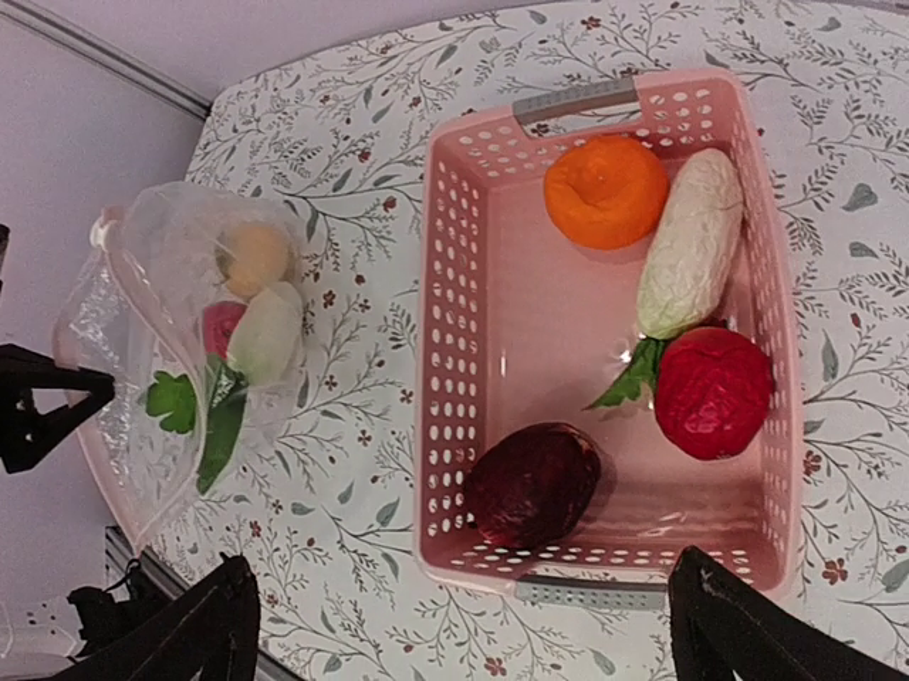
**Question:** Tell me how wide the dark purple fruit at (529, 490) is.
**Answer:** I'd say 8.0 cm.

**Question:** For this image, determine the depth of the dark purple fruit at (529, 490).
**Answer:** It's 25.4 cm away.

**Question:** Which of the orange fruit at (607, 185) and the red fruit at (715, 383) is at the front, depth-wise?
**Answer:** The red fruit is the nearer one.

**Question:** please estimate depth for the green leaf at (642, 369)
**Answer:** 27.1 cm, roughly.

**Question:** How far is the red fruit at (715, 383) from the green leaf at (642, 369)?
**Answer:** Looks like 5.5 cm.

